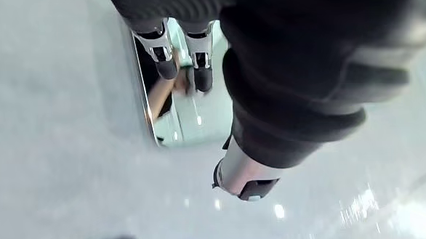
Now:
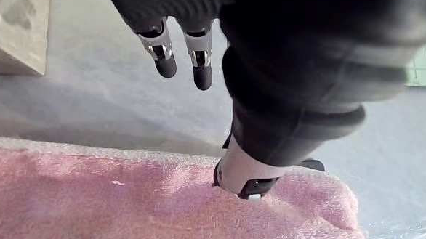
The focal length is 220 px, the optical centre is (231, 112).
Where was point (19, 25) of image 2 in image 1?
out of view
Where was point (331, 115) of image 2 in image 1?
on the gripper
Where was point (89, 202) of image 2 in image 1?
out of view
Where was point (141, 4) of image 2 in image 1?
on the gripper
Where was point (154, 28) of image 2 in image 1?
on the gripper
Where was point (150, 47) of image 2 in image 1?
on the gripper
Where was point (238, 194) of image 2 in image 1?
on the gripper
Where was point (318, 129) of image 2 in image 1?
on the gripper
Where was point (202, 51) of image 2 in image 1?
on the gripper
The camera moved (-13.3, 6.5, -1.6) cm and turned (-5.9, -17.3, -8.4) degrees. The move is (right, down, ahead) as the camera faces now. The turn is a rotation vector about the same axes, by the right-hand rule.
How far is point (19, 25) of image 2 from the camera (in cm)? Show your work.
Match in image 1: out of view, so can't triangulate
Depth: about 12.5 cm
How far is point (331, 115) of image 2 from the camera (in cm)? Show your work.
Match in image 1: it moves with the camera, so can't triangulate
Depth: about 6.0 cm
